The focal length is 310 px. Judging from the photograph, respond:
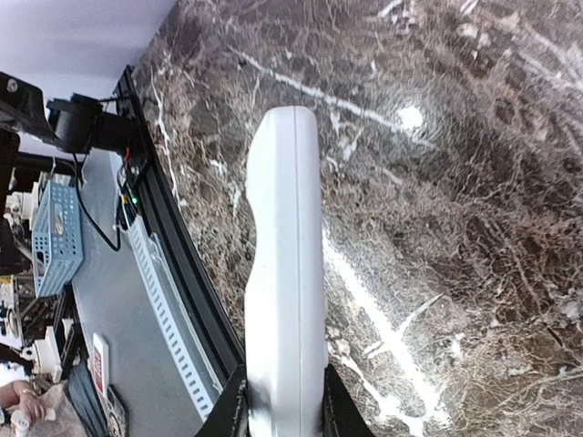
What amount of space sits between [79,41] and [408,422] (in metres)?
0.74

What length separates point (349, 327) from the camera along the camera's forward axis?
0.723 ft

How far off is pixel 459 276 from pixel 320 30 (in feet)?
0.80

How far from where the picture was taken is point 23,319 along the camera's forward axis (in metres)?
2.30

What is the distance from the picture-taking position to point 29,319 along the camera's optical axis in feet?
7.90

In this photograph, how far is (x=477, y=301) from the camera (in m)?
0.17

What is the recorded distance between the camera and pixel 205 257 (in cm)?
32.8

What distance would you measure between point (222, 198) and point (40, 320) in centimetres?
352.3

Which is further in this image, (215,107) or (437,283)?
(215,107)

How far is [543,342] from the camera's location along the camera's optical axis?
13.5 cm

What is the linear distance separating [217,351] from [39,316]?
348.4 cm

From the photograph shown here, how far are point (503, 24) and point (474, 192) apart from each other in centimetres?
13.1

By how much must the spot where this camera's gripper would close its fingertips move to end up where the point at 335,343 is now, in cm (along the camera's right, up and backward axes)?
(4.0, -4.4, -13.2)

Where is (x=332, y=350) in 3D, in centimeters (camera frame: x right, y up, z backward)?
(3.9, -10.2, -22.6)

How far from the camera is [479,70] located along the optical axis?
0.17m

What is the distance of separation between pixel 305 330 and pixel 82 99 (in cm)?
46.1

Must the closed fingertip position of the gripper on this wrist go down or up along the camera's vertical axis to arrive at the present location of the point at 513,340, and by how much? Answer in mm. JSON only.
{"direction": "down", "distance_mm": 24}

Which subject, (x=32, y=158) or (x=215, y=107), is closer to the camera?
(x=215, y=107)

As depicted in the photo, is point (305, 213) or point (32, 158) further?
point (32, 158)

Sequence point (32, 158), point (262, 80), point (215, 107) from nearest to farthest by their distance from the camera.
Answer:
point (262, 80)
point (215, 107)
point (32, 158)

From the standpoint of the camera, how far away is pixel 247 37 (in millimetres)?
319

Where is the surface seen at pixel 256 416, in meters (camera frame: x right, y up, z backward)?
(-0.008, -0.056, -0.076)

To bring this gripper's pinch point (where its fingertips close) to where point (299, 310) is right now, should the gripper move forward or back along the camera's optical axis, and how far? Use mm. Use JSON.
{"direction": "back", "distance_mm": 19}

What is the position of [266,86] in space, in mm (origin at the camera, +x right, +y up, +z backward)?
(-17, 133, -292)

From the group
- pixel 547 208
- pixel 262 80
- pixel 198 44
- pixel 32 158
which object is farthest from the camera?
pixel 32 158

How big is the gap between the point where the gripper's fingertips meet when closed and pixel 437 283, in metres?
0.14

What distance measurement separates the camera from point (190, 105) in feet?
1.23
